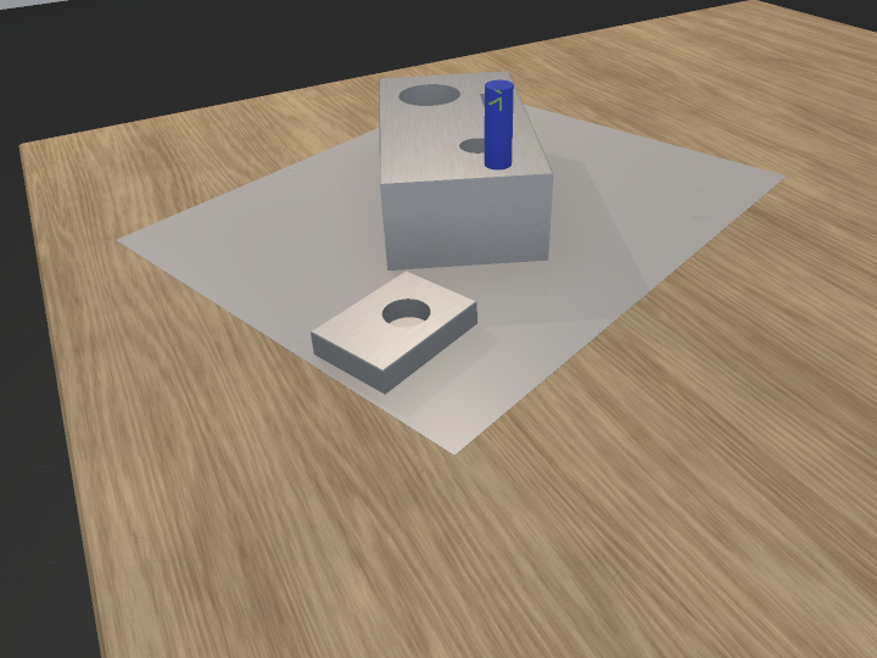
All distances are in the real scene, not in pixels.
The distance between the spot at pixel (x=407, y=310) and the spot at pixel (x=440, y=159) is 8.9 centimeters.
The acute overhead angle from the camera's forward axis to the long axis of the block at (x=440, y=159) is 2 deg.
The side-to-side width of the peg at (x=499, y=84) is 1.4 centimeters.
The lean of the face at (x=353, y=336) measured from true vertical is 90 deg.
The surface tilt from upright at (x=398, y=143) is 90 deg.
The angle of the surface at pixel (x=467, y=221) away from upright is 0 deg.
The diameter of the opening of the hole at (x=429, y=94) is 3.9 centimeters.
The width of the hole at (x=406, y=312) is 2.3 centimeters.
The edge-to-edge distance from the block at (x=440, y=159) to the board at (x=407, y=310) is 2.2 centimeters.
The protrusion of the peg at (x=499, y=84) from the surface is 4.1 centimeters.
